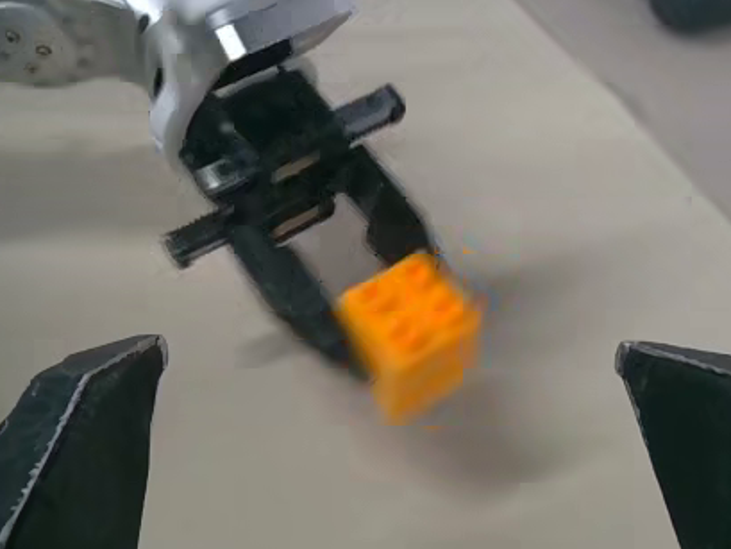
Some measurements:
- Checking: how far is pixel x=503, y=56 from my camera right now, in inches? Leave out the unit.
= 17.2
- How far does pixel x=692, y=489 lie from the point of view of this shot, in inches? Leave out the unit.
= 3.4
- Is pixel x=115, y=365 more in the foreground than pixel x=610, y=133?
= yep
